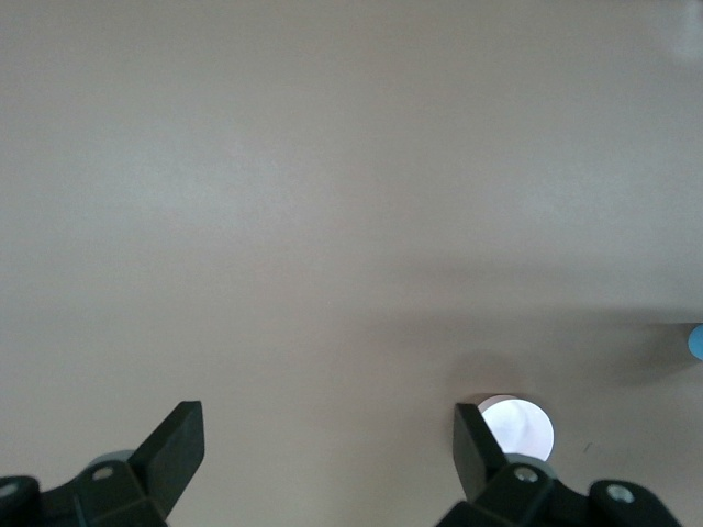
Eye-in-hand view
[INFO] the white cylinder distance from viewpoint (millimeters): 634
